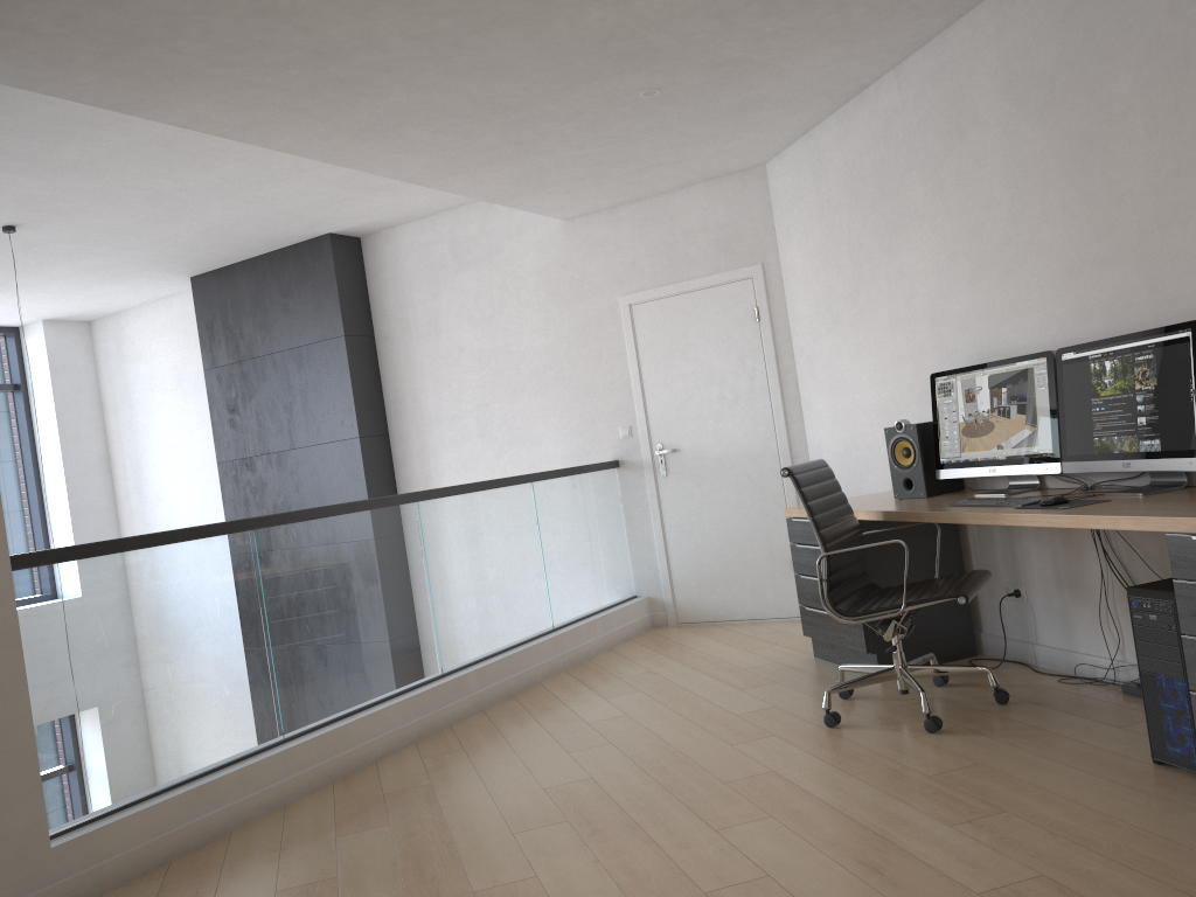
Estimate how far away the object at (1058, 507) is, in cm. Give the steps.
Opposite edges: (1016, 508), (1110, 501)
Real size ≈ 31.7 cm
Apparent size = √((1110 - 1016)² + (508 - 501)²) = 94 px
Focal length ≈ 1040 px
Depth = focal length × real size / apparent size = 1040 × 31.7 / 94 = 350.7 cm
